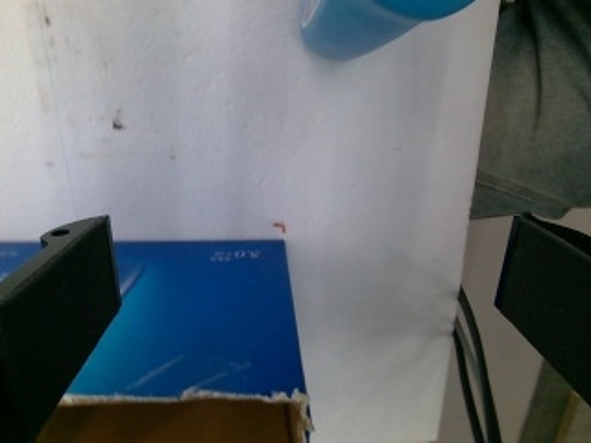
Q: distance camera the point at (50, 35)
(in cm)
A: 24.9 cm.
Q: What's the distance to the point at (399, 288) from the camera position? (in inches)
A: 12.9 in.
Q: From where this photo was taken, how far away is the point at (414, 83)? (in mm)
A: 279 mm.
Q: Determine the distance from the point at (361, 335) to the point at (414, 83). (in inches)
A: 7.9 in.
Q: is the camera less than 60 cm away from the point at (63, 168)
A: Yes.
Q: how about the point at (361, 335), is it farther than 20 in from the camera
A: No.
